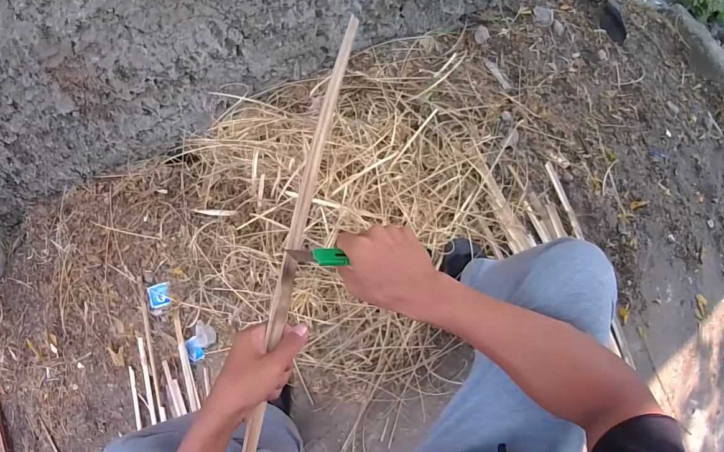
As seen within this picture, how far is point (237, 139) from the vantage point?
839 mm

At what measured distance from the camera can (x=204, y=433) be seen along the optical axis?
0.299 m

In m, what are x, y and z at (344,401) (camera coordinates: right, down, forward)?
(-0.030, 0.375, 0.763)

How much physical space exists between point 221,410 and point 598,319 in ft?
1.279

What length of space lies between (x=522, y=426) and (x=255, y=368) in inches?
11.80

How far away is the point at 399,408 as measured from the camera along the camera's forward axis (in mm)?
751

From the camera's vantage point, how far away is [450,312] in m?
0.371

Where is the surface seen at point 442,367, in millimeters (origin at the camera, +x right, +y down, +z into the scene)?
(182, 310, 796)

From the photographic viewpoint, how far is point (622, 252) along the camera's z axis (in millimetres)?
823

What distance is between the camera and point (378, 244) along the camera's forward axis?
1.289ft

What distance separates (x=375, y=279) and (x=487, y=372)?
17.5 centimetres

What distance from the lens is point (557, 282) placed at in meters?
0.366

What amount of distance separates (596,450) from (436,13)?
3.625ft

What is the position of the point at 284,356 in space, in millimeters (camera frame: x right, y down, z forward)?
(-76, 133, 368)

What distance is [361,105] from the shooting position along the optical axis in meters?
0.985

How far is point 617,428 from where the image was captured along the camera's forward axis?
0.242m
